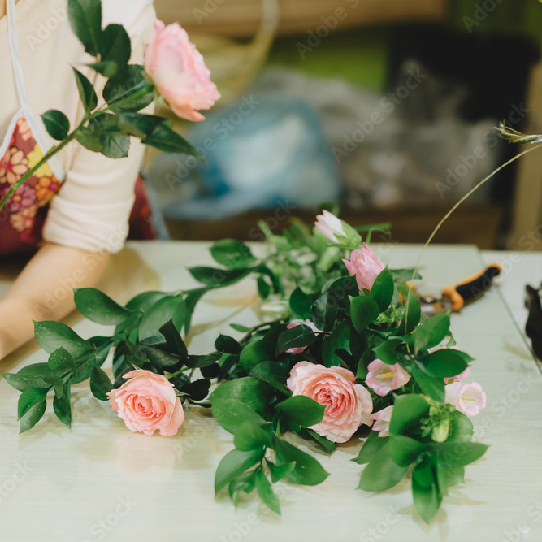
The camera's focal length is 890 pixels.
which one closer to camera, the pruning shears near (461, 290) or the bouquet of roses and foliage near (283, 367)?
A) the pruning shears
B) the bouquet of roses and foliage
B) the bouquet of roses and foliage
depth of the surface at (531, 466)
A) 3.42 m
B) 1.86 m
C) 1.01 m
C) 1.01 m
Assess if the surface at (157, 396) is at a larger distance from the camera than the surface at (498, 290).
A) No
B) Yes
A) No
